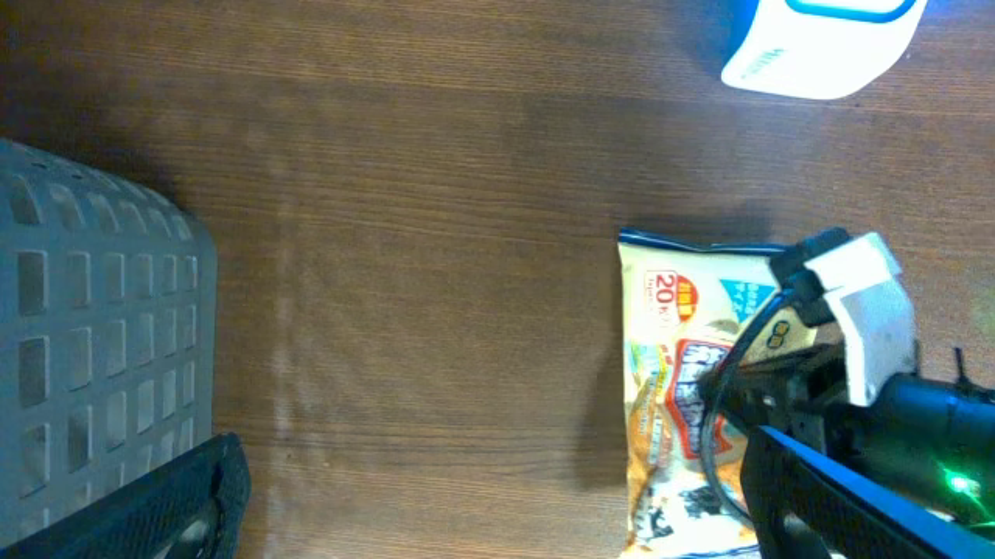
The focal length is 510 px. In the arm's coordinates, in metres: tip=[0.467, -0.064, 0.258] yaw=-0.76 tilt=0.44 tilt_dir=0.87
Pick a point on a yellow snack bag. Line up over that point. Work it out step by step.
Yellow snack bag: pixel (695, 289)
Where the gripper would land: (508, 320)
Offset right in the picture ~ 0.121 m
Offset up in the picture ~ 0.025 m
Picture right, in the arm's axes = (cos(yaw), sin(yaw)) = (cos(-0.76), sin(-0.76)) = (0.725, -0.689)
Picture up, in the arm's axes = (-sin(yaw), cos(yaw)) = (0.689, 0.725)
Move = offset right * picture right + offset up * picture up = 0.121 * (0.725, -0.689) + 0.025 * (0.689, 0.725) = (0.105, -0.065) m
Target = tip + move = (0.467, -0.064) + (0.105, -0.065) = (0.572, -0.129) m
Distance to move = sqrt(0.105**2 + (-0.065)**2) = 0.123 m
Lined up before the move (within 0.02 m)? 0.123 >= 0.02, so no
